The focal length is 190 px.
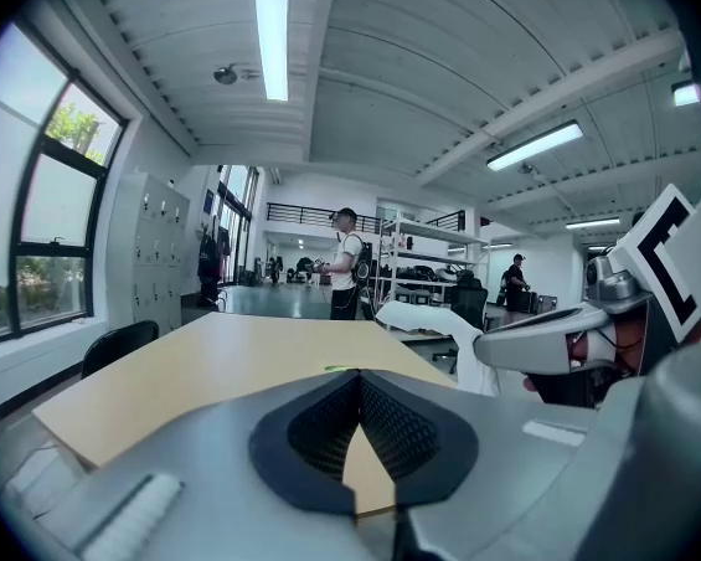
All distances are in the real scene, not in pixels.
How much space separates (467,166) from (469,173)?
0.205 m

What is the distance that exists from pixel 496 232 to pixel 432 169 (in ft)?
12.179

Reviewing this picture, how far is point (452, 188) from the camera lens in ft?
10.009

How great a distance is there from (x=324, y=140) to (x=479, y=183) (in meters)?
2.647

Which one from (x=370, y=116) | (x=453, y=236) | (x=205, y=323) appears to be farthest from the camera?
(x=453, y=236)

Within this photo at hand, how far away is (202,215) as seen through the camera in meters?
2.824

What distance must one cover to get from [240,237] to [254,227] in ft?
1.530

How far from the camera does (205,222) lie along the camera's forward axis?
295.9cm

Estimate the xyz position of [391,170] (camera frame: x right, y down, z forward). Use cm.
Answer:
(66.5, -182.6, 280.8)

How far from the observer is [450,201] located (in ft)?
10.450

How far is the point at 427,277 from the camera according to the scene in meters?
2.650

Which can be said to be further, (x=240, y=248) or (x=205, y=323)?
(x=240, y=248)

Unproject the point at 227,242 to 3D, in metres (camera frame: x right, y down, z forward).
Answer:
(-2.091, -0.642, 2.870)

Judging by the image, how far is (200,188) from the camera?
8.406 ft

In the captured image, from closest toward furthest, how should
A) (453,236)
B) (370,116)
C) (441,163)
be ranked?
(370,116), (441,163), (453,236)

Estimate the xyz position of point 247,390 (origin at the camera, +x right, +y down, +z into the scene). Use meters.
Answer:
(-0.246, 0.259, 0.379)

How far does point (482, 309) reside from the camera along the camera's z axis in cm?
210.6

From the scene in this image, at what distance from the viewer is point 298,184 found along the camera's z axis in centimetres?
470.1

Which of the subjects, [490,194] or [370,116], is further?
[490,194]

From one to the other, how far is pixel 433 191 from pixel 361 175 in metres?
1.349

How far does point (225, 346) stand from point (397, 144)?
278.2 centimetres

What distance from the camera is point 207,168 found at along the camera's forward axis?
2.621 m

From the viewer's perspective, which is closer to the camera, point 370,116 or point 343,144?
point 370,116
